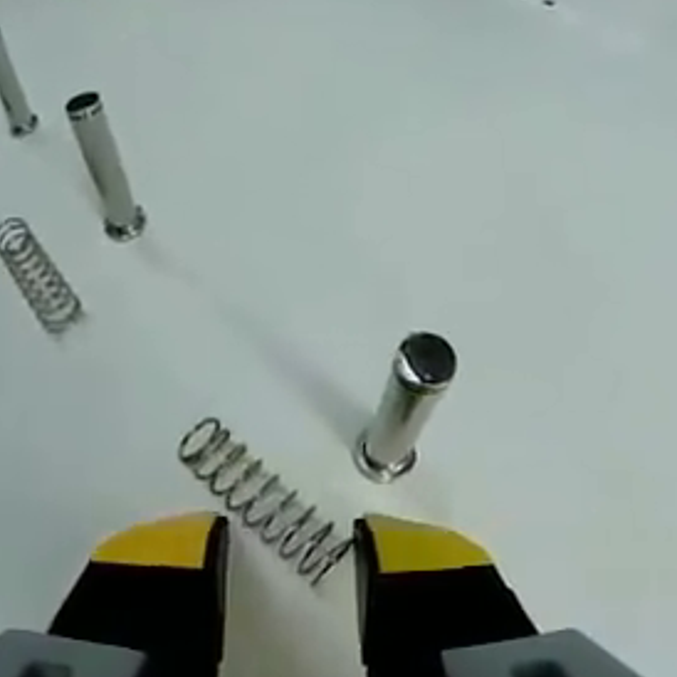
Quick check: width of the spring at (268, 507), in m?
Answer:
0.016
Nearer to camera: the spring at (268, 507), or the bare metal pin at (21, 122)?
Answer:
spring
